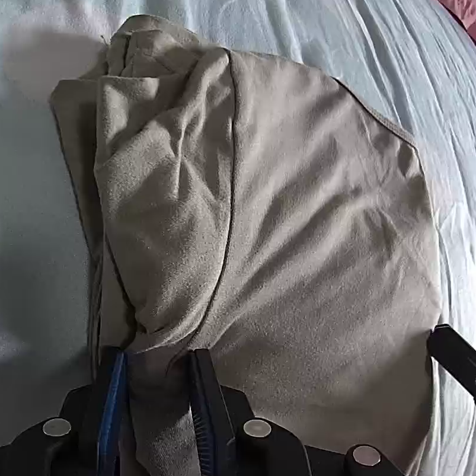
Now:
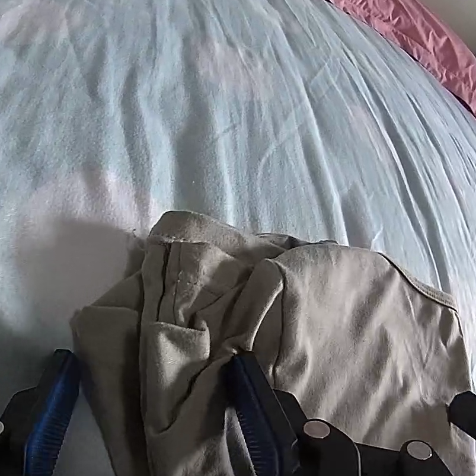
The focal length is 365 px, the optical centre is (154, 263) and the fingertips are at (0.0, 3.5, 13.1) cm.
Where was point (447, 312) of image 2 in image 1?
[407, 148]
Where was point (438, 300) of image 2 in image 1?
[397, 133]
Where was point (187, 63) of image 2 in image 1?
out of view
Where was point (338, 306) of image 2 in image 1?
[283, 101]
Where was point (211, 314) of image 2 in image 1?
[164, 79]
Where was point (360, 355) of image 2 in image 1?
[309, 149]
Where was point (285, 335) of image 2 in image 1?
[237, 94]
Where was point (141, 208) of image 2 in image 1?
[112, 25]
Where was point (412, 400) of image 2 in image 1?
[366, 205]
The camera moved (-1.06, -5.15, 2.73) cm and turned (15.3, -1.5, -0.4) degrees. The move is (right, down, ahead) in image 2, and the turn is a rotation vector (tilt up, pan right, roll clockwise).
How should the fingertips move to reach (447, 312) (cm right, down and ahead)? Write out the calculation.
In image 1: (407, 148)
Lens distortion: too large to triangulate
Depth ~ 16.7 cm
Right of the camera ~ 17.8 cm
Down from the camera ~ 3.0 cm
Offset = (right, down, depth) - fingertips = (17.8, 3.0, 16.7) - (0.0, 3.5, 13.1) = (17.8, -0.5, 3.6) cm
Between the fingers? no
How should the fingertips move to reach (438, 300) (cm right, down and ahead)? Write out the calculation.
In image 1: (397, 133)
Lens distortion: too large to triangulate
Depth ~ 16.7 cm
Right of the camera ~ 16.8 cm
Down from the camera ~ 2.2 cm
Offset = (right, down, depth) - fingertips = (16.8, 2.2, 16.7) - (0.0, 3.5, 13.1) = (16.8, -1.3, 3.6) cm
Between the fingers? no
